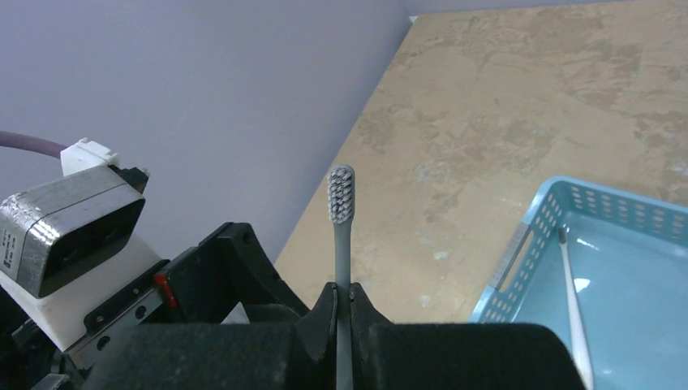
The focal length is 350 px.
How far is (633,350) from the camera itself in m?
0.355

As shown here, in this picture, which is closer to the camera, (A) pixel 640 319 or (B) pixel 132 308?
(B) pixel 132 308

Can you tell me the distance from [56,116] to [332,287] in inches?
21.40

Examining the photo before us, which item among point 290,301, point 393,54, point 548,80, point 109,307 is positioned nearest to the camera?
point 109,307

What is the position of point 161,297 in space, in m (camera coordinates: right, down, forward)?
(-0.098, 0.051, 0.182)

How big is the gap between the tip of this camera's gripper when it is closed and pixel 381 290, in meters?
0.437

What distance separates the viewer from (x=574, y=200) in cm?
40.8

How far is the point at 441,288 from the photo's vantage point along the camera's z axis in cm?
50.6

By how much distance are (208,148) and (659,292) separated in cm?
65.2

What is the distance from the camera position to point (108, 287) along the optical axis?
0.164 m

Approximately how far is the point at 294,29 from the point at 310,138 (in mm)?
210

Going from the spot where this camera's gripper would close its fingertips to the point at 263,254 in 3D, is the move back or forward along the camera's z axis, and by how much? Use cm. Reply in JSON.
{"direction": "forward", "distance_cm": 7.9}

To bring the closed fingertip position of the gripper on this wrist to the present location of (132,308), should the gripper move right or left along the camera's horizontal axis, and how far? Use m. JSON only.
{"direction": "left", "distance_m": 0.102}

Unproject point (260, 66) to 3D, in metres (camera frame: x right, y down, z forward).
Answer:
(-0.161, -0.239, 0.631)

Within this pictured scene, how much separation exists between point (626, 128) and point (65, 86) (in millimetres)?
739

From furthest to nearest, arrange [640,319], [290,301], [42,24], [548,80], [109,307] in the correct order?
[548,80], [42,24], [640,319], [290,301], [109,307]

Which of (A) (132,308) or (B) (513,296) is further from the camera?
(B) (513,296)

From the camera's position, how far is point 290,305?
0.217 metres

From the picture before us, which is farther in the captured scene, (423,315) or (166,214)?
(166,214)

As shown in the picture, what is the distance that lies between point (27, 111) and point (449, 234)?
1.967 ft

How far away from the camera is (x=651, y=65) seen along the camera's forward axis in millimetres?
451

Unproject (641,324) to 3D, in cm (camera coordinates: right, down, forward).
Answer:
(30.0, 12.9, 35.9)

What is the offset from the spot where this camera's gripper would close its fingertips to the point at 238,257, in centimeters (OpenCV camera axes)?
(-6.4, -0.2, 6.3)

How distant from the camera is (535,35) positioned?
576 millimetres

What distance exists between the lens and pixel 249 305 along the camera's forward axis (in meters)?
0.221

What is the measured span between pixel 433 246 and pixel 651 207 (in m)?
0.270

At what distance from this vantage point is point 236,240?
0.689ft
